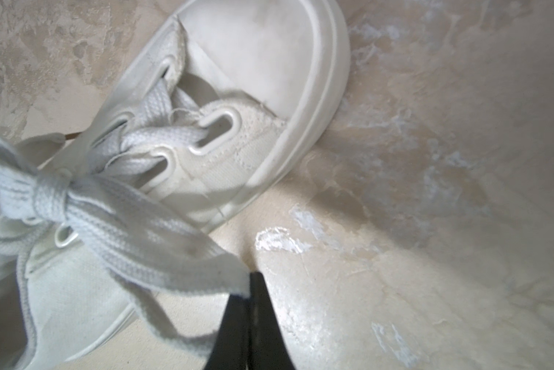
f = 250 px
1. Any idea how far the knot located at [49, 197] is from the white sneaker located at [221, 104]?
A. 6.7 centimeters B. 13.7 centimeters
A. 6.7 centimeters
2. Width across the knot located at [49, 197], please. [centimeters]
1.2 centimeters
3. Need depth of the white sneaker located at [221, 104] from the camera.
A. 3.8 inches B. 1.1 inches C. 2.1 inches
A. 3.8 inches
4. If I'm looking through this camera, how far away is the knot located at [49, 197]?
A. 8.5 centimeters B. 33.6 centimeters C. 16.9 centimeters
A. 8.5 centimeters
